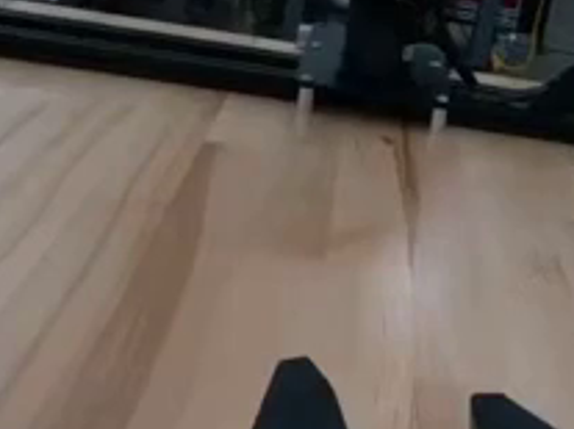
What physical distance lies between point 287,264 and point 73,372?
143 mm

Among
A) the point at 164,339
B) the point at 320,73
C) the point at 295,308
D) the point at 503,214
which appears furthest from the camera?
the point at 320,73

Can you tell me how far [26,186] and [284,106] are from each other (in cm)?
25.0

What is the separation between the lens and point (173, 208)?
536mm

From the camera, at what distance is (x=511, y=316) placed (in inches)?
18.11

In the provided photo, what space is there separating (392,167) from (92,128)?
0.20 m

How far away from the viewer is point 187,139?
64.3 centimetres

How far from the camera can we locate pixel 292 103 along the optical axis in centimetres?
74.2

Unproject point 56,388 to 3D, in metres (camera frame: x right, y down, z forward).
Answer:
(-0.090, 0.070, 0.371)

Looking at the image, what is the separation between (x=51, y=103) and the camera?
2.217 ft

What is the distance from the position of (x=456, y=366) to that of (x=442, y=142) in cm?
31.9

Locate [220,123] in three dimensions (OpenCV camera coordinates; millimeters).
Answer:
(-46, -66, 680)

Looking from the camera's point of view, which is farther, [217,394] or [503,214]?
[503,214]

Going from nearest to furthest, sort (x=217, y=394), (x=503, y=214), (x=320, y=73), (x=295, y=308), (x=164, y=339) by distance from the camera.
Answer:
1. (x=217, y=394)
2. (x=164, y=339)
3. (x=295, y=308)
4. (x=503, y=214)
5. (x=320, y=73)

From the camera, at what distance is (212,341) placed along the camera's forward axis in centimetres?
41.3

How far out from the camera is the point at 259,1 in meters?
3.67

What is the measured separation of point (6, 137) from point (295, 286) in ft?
0.81

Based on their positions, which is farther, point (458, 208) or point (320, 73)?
point (320, 73)

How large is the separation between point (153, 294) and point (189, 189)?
0.13 metres

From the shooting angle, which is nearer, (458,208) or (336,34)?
(458,208)

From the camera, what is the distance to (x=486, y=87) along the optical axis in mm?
759

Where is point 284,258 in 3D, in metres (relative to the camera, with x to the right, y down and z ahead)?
(0.000, 0.025, 0.495)

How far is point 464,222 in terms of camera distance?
56.4 centimetres
